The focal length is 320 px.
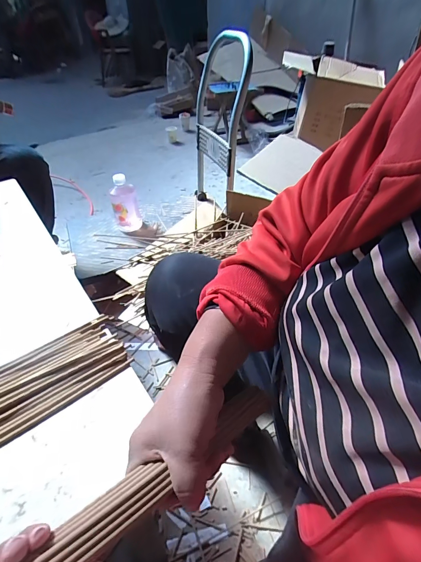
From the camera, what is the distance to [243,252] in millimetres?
336

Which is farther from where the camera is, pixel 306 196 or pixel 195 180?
pixel 195 180

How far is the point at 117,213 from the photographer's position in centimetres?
117.0

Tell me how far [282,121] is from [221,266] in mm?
2139

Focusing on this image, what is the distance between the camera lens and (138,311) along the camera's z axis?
0.75 meters

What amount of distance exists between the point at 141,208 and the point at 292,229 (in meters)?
1.02

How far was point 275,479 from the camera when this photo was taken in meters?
0.69

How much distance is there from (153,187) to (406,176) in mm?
1510

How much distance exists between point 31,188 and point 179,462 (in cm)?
93.8

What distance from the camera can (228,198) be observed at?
99.7 cm

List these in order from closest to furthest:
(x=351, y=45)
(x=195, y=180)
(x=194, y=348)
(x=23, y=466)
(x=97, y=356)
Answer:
(x=194, y=348), (x=23, y=466), (x=97, y=356), (x=195, y=180), (x=351, y=45)

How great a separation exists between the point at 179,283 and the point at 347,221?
345 mm

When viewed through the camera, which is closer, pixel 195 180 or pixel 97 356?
pixel 97 356

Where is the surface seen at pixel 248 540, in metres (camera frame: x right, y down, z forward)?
(0.073, 0.501, 0.625)

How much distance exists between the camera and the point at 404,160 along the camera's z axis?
178mm

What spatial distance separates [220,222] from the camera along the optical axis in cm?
97.6

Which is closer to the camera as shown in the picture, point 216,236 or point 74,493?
point 74,493

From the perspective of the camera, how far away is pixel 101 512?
0.710 ft

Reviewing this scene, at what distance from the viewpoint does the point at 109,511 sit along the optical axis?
21.7 centimetres

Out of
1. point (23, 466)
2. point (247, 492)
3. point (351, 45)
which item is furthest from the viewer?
point (351, 45)

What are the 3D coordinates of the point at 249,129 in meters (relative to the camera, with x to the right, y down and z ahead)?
(0.248, -0.960, 2.042)

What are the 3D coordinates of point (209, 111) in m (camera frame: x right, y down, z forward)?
(-0.012, -1.326, 2.531)

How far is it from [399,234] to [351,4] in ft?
7.73
